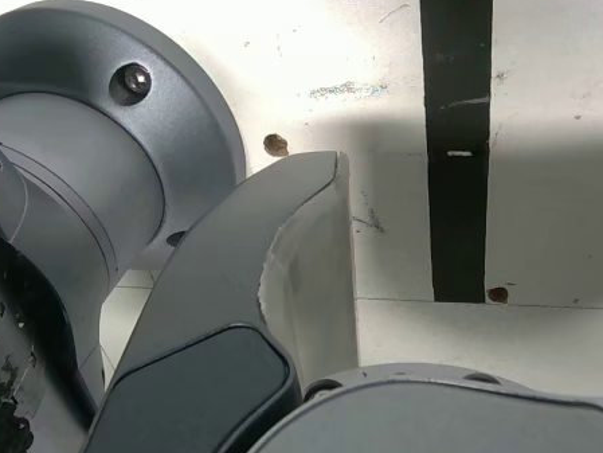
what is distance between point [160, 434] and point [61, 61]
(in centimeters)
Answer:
About 13.4 centimeters apart.
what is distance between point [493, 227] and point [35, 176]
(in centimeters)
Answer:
About 14.5 centimeters apart.
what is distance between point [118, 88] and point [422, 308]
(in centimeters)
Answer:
About 14.1 centimeters apart.
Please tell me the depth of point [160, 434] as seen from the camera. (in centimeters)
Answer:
6.5 centimeters or so.
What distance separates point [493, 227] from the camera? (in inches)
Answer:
I'd say 7.2 inches.
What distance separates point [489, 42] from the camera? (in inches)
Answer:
Around 5.7 inches.
